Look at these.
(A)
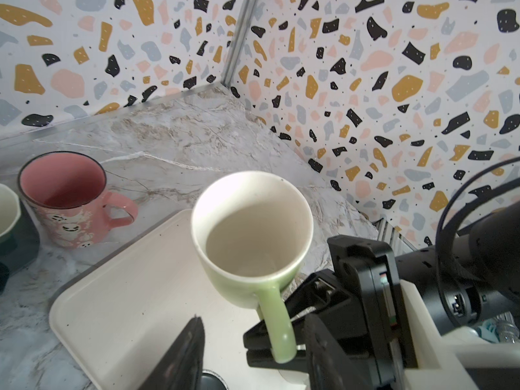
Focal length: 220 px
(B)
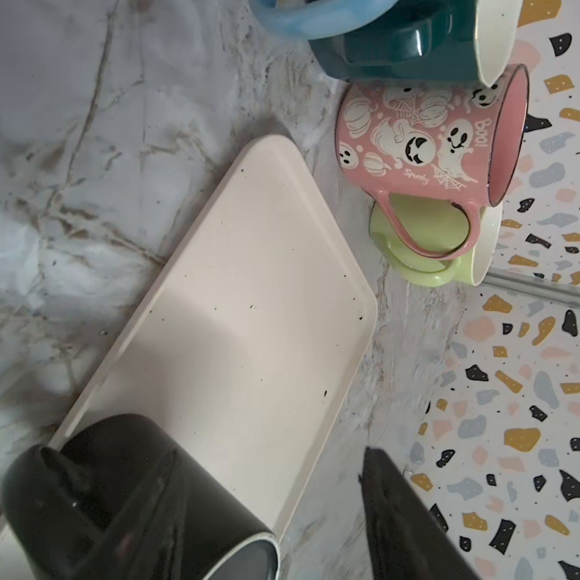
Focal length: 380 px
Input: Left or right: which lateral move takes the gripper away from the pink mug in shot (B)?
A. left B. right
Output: A.
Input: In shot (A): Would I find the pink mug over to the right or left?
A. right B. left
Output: B.
